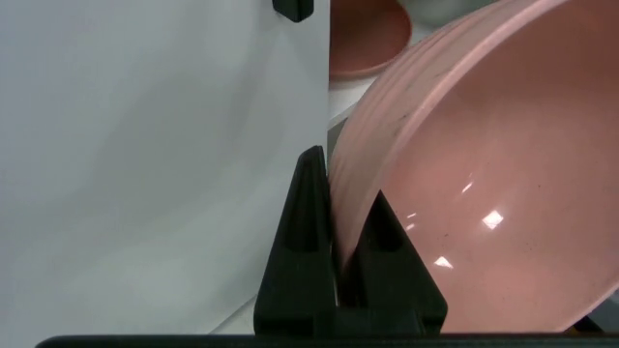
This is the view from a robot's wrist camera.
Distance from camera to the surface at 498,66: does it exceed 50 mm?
yep
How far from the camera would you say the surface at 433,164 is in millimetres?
approx. 160 mm
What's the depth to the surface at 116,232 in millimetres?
approx. 205 mm
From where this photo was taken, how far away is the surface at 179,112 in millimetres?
approx. 176 mm
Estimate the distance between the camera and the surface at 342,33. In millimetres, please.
approx. 410 mm
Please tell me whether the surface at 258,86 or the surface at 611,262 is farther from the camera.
the surface at 258,86
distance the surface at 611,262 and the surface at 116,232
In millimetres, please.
approx. 270 mm
